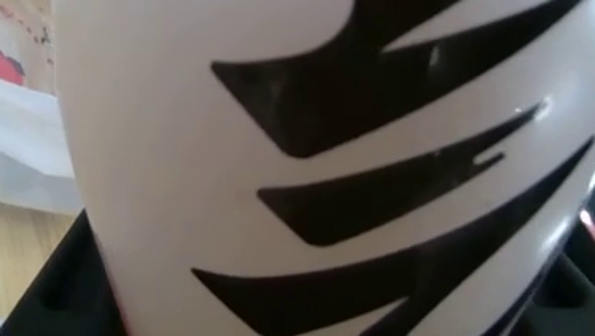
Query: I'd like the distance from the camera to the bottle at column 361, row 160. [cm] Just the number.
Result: 5.5
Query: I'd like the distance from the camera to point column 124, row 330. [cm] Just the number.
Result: 8.2
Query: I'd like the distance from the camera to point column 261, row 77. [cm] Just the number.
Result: 5.0
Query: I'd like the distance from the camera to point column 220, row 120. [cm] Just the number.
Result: 5.3
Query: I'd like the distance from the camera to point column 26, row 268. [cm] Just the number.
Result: 23.0
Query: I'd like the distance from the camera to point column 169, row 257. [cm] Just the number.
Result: 6.3
